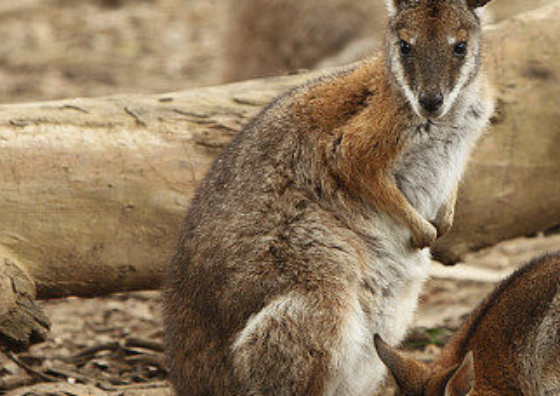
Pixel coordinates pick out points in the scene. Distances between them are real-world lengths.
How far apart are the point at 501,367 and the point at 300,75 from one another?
8.25 ft

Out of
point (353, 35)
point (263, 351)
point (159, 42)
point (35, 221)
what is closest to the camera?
point (263, 351)

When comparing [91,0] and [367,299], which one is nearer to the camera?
[367,299]

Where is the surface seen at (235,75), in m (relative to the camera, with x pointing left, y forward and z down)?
(0.19, 13.47, -0.52)

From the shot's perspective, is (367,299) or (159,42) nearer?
(367,299)

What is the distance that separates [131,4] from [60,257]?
336 inches

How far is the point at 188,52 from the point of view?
16.1 meters

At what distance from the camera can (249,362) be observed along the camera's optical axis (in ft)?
25.0

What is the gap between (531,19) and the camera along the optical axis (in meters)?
10.2

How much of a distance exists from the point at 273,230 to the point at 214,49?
839 centimetres

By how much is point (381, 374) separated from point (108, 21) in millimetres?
9007

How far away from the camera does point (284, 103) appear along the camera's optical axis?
8.62 meters

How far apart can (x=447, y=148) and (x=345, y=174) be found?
39 centimetres

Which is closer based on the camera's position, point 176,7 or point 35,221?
point 35,221

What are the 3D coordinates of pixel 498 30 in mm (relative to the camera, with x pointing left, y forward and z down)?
(-698, 10076, -537)

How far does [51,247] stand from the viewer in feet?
29.7

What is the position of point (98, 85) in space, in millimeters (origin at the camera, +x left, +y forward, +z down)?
(866, 15047, -535)

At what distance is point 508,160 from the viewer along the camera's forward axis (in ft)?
31.9

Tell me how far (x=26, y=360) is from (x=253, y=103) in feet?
3.58

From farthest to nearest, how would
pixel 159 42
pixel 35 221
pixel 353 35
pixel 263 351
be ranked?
pixel 159 42, pixel 353 35, pixel 35 221, pixel 263 351

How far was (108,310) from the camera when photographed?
36.9 feet

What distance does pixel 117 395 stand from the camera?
9.56 m

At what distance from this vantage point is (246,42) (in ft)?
44.2
